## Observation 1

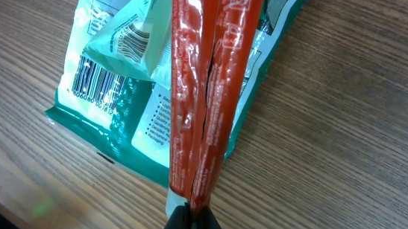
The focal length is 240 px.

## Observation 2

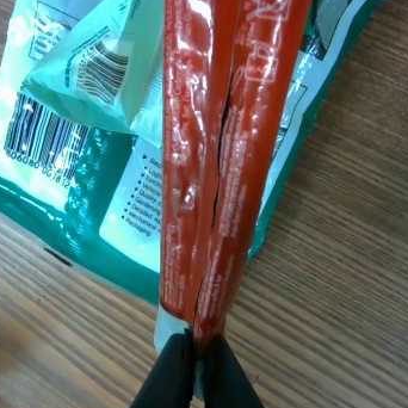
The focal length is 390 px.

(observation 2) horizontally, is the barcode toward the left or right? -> Left.
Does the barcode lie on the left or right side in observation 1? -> Left.
